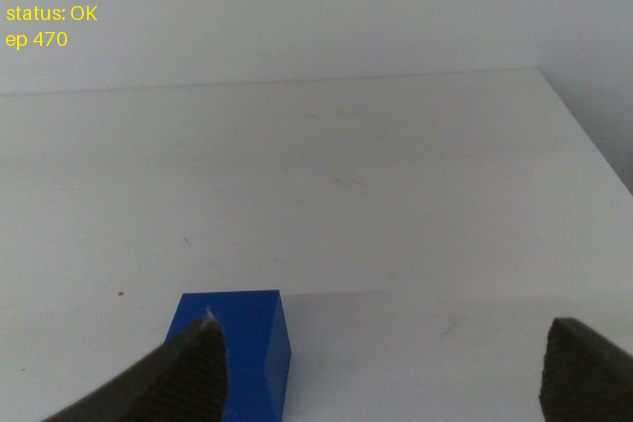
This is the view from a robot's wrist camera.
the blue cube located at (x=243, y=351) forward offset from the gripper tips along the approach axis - 11.1 cm
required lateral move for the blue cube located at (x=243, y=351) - left
